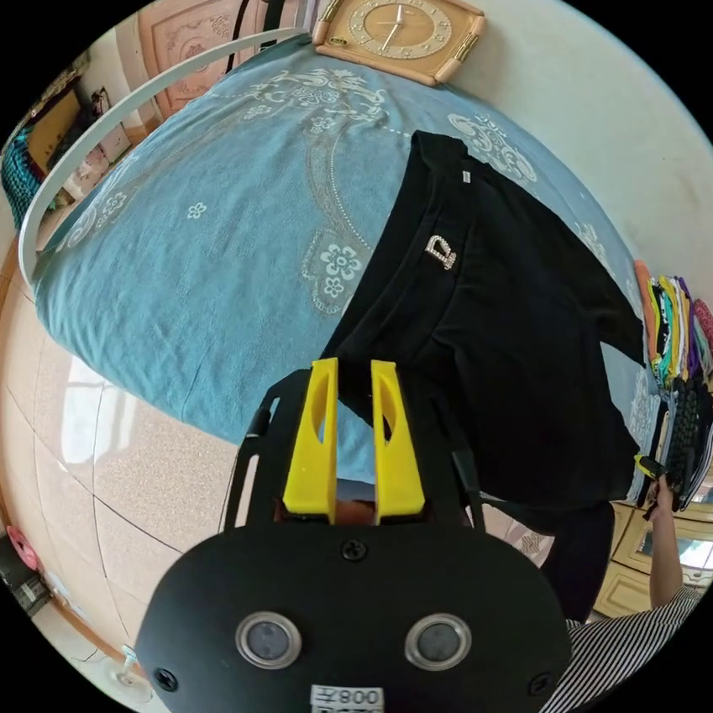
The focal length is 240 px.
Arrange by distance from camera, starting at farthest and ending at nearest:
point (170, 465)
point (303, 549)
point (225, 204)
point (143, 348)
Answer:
point (170, 465) → point (225, 204) → point (143, 348) → point (303, 549)

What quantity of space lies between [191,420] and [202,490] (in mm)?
668

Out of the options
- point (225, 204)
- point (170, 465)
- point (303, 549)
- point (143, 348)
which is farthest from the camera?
point (170, 465)

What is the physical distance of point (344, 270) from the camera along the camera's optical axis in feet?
0.70

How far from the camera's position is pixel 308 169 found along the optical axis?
226 millimetres

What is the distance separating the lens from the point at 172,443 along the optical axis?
600 millimetres

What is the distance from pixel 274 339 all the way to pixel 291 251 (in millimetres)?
86

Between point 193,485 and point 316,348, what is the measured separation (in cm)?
77.1

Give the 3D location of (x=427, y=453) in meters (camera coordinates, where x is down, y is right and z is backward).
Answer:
(0.033, 0.024, -0.074)

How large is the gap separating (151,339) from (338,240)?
0.660 feet

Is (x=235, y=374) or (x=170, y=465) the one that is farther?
(x=170, y=465)

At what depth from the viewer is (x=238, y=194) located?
0.662 feet

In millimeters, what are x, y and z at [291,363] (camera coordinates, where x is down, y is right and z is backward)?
(5, -53, -190)

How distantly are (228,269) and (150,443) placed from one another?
782 millimetres

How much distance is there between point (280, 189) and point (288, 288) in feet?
0.41

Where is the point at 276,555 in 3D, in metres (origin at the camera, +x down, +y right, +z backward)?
(0.047, -0.019, -0.042)

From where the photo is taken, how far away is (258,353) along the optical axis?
18.6 centimetres

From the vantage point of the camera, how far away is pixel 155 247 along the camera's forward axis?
0.18m

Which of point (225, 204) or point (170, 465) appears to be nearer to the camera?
point (225, 204)

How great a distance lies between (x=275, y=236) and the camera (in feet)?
0.67

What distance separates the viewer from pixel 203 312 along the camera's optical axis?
7.09 inches

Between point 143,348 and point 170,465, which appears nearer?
point 143,348

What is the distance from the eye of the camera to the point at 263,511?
0.182 feet
